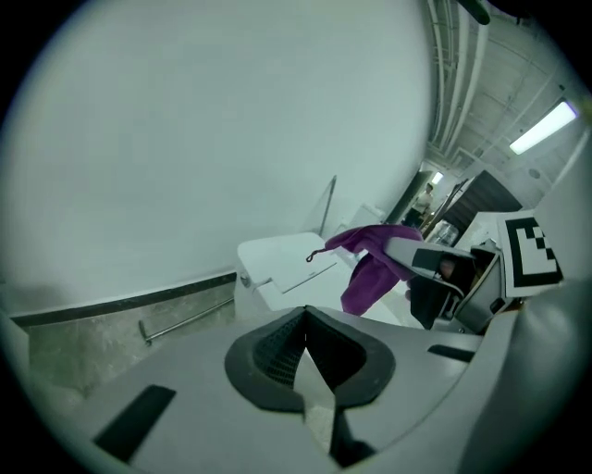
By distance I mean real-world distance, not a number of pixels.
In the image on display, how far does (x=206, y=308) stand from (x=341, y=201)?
1208mm

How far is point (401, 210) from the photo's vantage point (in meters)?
3.694

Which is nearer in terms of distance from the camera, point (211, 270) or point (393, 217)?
point (211, 270)

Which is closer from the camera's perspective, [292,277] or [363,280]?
[363,280]

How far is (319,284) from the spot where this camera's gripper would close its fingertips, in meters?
0.349

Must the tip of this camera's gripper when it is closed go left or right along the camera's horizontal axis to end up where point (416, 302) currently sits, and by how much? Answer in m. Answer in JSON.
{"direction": "right", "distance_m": 0.130}

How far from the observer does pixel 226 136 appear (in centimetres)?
35.3

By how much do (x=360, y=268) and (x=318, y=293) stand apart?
0.248 metres

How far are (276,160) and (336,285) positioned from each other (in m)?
0.541

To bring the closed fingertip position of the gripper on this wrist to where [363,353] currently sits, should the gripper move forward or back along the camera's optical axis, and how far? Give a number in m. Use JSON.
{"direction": "back", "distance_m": 0.061}

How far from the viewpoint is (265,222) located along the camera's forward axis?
0.731 m

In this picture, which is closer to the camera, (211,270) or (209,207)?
(209,207)

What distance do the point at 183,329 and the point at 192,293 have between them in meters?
0.210

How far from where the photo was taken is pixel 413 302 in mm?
134

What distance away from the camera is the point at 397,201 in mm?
3397

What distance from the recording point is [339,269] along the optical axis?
21.78 inches

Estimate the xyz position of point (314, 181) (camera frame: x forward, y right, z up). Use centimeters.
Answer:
(76.9, 7.6, 31.5)

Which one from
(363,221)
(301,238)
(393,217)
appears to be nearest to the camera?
(301,238)

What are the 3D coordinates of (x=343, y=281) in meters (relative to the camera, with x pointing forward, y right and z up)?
(0.507, 0.163, -0.171)

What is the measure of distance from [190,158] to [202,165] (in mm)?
44

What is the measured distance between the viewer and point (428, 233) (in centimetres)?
327.7

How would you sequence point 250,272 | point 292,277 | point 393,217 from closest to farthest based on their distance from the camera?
1. point 250,272
2. point 292,277
3. point 393,217

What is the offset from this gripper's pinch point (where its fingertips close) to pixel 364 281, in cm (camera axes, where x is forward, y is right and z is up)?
(7.5, 8.3, -1.1)

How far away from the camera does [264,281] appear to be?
34.6cm

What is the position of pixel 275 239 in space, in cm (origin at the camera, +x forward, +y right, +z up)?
(50.4, -9.3, -0.8)

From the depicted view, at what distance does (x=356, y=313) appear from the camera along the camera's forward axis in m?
0.192

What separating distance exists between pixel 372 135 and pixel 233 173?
974mm
